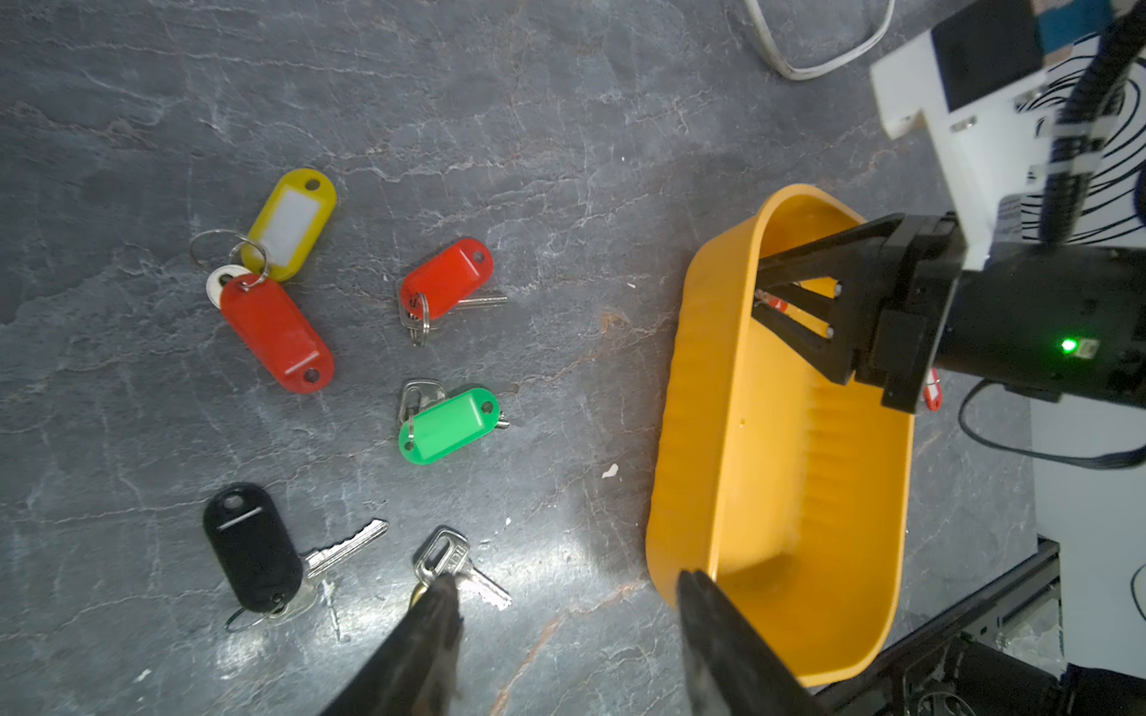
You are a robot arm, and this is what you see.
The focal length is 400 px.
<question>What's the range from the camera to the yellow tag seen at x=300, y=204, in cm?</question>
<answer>around 16.4 centimetres</answer>
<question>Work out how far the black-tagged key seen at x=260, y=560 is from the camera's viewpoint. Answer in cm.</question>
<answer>around 15.7 centimetres</answer>
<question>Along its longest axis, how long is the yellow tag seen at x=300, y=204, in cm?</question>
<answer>around 4.1 centimetres</answer>
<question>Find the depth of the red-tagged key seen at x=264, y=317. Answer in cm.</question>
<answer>around 15.6 centimetres</answer>
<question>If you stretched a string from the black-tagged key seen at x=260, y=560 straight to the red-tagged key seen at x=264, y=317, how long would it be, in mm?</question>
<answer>around 90 millimetres</answer>
